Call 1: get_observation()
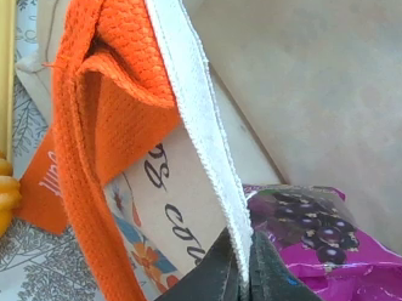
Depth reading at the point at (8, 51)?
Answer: 0.349 m
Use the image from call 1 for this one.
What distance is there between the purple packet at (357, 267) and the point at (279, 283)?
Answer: 0.149 m
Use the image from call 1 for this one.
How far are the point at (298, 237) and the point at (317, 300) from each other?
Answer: 0.158 m
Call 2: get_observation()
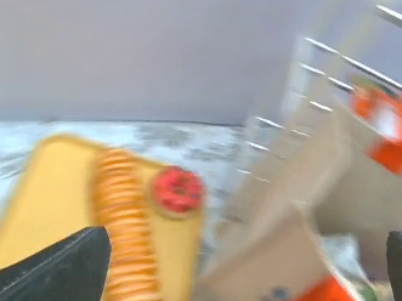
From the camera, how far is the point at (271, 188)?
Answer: 0.526 m
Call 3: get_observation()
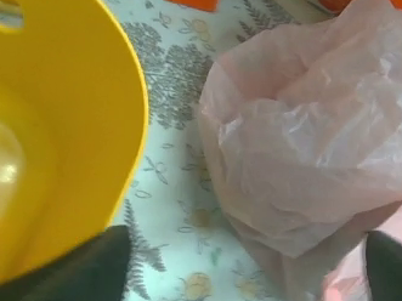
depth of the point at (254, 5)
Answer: 0.361 m
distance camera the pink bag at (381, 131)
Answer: 0.219 m
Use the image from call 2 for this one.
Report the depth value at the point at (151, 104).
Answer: 0.698 m
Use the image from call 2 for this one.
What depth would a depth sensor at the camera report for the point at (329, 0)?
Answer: 0.575 m
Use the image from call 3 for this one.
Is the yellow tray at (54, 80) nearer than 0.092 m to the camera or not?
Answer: No
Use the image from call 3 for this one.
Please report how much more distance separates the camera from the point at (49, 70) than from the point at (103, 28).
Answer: 0.041 m
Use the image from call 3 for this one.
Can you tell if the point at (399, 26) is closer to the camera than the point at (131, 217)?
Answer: Yes
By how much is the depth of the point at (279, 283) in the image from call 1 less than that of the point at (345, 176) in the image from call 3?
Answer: 0.121 m
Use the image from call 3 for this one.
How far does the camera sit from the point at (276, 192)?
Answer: 0.238 m
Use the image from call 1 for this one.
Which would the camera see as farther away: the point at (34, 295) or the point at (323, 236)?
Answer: The point at (34, 295)
